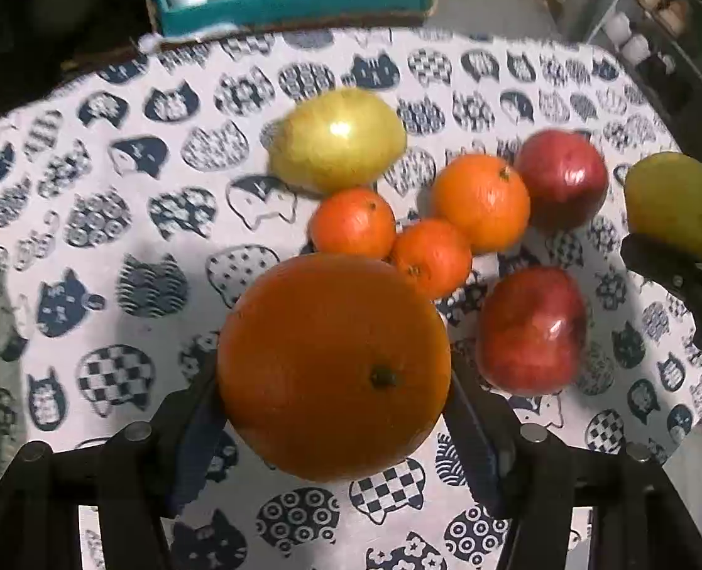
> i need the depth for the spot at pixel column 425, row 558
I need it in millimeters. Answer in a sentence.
Relative to the camera, the spot at pixel column 425, row 558 sits at a depth of 157 mm.
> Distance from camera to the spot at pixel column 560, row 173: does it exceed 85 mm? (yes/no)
yes
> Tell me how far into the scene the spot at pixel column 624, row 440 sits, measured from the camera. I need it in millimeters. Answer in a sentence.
The range from the camera to the spot at pixel column 624, row 440 is 197 mm.
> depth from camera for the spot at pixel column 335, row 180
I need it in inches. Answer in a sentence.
The spot at pixel column 335, row 180 appears at a camera distance of 7.7 in.
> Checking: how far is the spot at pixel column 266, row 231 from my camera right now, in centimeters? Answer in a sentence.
From the viewpoint of this photo, the spot at pixel column 266, row 231 is 21.2 cm away.
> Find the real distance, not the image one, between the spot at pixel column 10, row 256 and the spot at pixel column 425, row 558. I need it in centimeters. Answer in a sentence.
Between the spot at pixel column 10, row 256 and the spot at pixel column 425, row 558, the distance is 29.1 cm.
